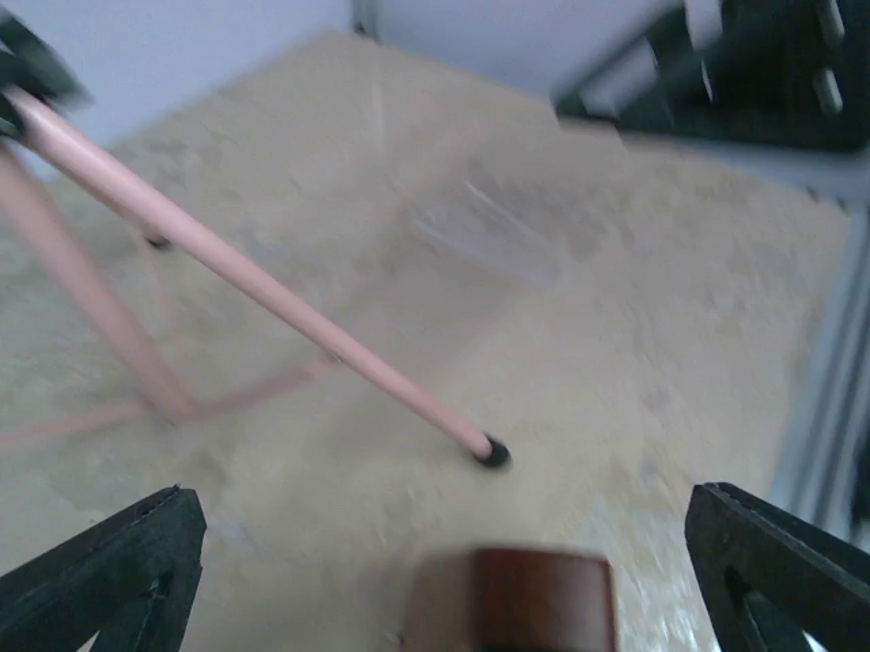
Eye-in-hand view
<question>Starting from the middle of the photo, should the arm slide left or right to touch the pink stand @ <25, 204>?</question>
<answer>Left</answer>
<question>If this image were projected onto a see-through screen, is the pink stand @ <25, 204> on the left or right for viewers behind the screen?</question>
<answer>Right</answer>
<question>If a plan requires the pink leg @ <52, 139> to be left of the gripper in the camera view, is that requirement met?</question>
<answer>Yes</answer>
